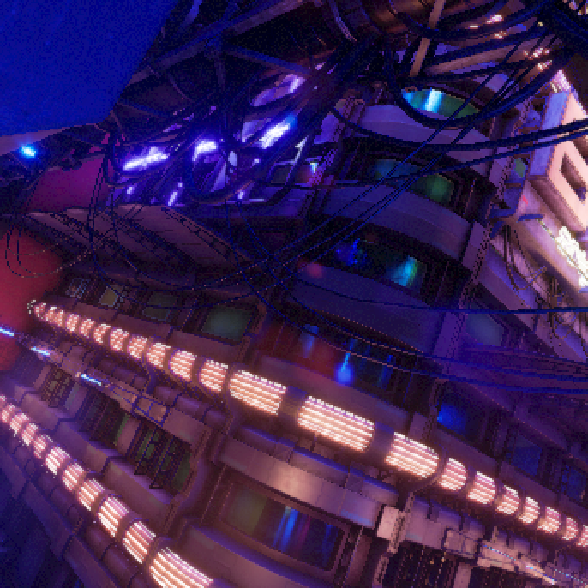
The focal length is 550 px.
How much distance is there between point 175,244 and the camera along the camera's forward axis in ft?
64.0

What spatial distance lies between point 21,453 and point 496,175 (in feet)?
73.7

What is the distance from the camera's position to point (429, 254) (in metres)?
16.4

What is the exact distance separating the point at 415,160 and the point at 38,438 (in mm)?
17806

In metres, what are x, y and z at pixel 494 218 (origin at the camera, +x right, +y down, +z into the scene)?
(6.33, -2.43, 16.82)

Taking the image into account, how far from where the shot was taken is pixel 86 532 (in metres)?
18.9

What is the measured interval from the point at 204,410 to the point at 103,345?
776cm

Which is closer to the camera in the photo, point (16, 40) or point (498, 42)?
point (16, 40)

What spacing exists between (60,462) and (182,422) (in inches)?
236

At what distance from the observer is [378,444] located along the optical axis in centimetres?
1411

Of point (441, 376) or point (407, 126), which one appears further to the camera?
point (407, 126)

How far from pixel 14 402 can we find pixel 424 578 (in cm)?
1963

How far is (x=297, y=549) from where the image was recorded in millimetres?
14888

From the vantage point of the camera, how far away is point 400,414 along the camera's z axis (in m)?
15.2

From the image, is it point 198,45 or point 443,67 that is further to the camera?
point 198,45

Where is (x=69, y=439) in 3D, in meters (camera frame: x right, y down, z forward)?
(-8.46, 5.35, 21.98)

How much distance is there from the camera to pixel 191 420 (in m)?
17.2

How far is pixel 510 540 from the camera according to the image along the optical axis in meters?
19.3

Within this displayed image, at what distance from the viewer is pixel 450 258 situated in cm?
1630

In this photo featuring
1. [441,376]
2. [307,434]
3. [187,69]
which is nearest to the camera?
[441,376]

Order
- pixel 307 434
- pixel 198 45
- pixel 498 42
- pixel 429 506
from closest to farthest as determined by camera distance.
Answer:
1. pixel 498 42
2. pixel 198 45
3. pixel 307 434
4. pixel 429 506

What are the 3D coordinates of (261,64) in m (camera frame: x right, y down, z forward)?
(-0.55, -3.98, 9.05)

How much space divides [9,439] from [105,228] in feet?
38.5
